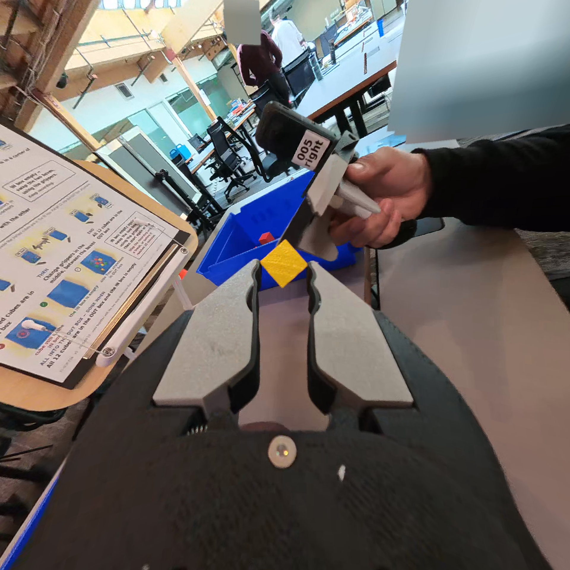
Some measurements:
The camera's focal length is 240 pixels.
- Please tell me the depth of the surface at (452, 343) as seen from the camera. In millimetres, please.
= 242
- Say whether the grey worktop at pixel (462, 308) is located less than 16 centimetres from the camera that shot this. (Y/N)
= N.
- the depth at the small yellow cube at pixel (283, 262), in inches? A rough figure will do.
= 5
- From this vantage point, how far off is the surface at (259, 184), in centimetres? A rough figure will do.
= 382
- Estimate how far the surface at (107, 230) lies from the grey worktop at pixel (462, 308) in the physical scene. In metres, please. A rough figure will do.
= 0.50
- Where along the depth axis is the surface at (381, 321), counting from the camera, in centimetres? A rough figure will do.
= 9
